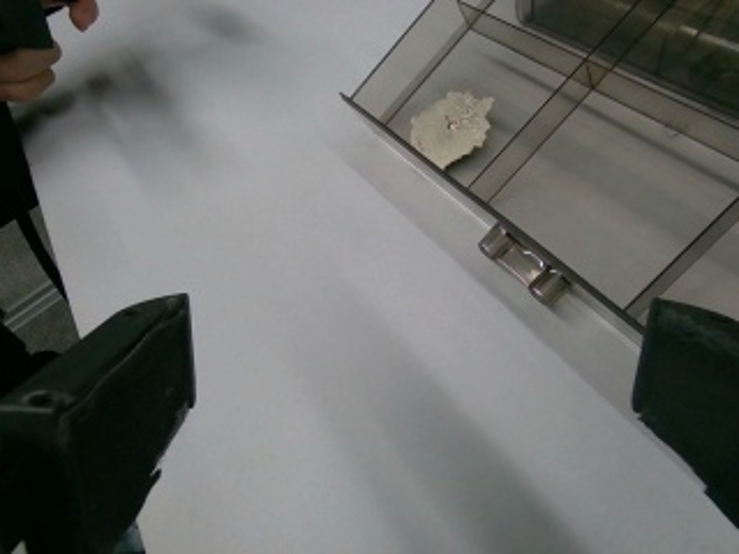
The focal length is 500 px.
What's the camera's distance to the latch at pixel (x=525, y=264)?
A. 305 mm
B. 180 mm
B
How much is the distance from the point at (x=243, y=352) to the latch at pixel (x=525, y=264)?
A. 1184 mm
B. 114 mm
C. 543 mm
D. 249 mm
B
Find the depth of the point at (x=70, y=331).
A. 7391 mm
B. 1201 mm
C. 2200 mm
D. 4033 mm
B
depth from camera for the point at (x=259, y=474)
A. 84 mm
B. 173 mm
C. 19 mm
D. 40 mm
B
